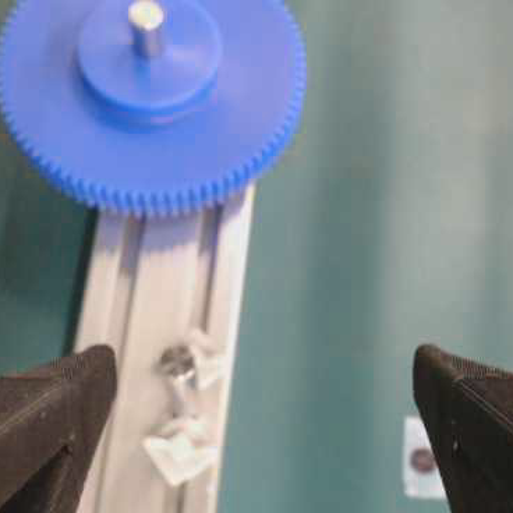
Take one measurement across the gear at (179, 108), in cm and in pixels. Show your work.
Actual span ≈ 11.5 cm
Endpoints: (0, 108), (301, 108)
Span in the image = 301 - 0 = 301 px
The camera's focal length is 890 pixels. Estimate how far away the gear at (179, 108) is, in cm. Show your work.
Depth = focal length × actual span / span in the image = 890 × 11.5 / 301 = 34.0 cm
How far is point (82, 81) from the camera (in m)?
0.335
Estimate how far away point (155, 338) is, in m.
0.339
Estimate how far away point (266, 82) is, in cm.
34.1
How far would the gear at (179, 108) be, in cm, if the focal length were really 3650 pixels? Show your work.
Depth = focal length × actual span / span in the image = 3650 × 11.5 / 301 = 139.5 cm
